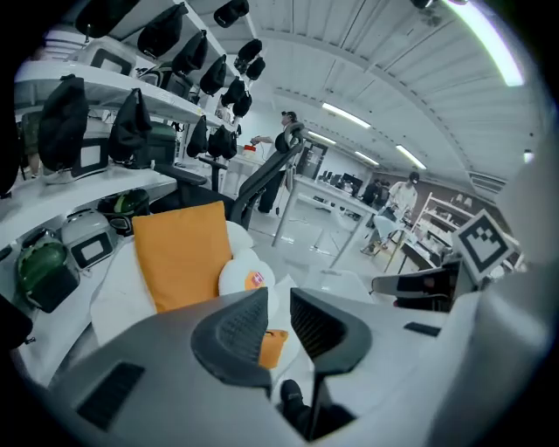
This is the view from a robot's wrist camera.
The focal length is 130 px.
Prompt: Would point (296, 312) be farther from the viewpoint than point (213, 251)? Write 1 for yes and 0 for no.
Response: 0

Prompt: How much further from the camera does point (215, 163) appear to be than point (190, 242), in inches? No need to be exact.
Response: 20

Prompt: How far are point (327, 209) and point (213, 251) from each other, in inches? No need to be exact.
Response: 40

Prompt: Point (397, 224) nearer to the lens than point (327, 209)? Write 1 for yes and 0 for no.
Response: 0

Prompt: How distant is point (317, 118) from point (190, 242), in inches? No need to be exact.
Response: 204

Prompt: Estimate how far point (296, 312) lies from point (215, 163) in the physical scene. Measure in inches. No need to be exact.
Response: 45

Prompt: Depth reading at point (317, 118), in inches? No need to be exact.
Response: 145

